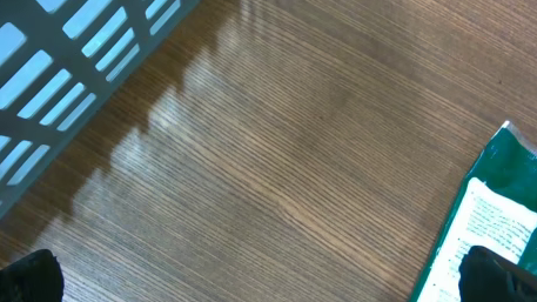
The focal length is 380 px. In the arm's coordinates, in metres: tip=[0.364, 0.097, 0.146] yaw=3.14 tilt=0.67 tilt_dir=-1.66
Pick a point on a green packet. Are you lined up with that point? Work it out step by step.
Green packet: at (531, 212)
Where the gripper would land if it went straight down: (243, 237)
Gap right in the image ≈ 0.195 m
Gap up in the image ≈ 0.017 m
Image right, in the arm's axes = (cos(yaw), sin(yaw)) = (cos(3.14), sin(3.14)) = (-1.000, 0.002)
Image up, in the arm's axes = (-sin(yaw), cos(yaw)) = (-0.002, -1.000)
Move = gap right · image right + gap up · image up = 0.195 · (-1.000, 0.002) + 0.017 · (-0.002, -1.000) = (-0.195, -0.017) m
Goal = tip + move = (0.364, 0.097) + (-0.195, -0.017) = (0.169, 0.080) m
Length of the move = √((-0.195)² + (-0.017)²) = 0.196 m
Lined up (within 0.02 m)? 0.196 ≥ 0.02, so no
